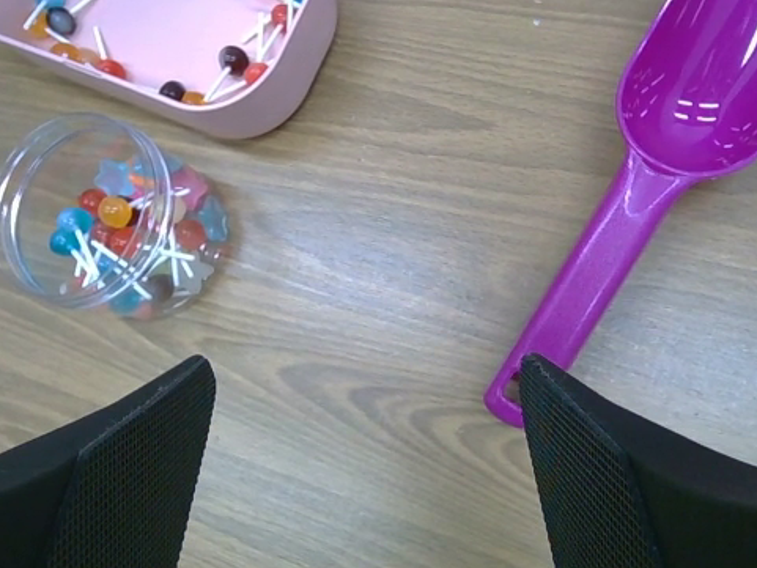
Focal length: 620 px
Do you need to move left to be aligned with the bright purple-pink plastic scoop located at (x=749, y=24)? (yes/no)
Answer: no
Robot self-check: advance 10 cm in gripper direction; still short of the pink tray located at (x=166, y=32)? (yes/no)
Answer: yes
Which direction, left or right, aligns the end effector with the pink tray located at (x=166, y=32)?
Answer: left
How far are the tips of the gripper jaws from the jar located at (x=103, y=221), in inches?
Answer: 7.8 in
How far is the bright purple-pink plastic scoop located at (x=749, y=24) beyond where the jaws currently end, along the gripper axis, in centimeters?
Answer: 14.1 cm
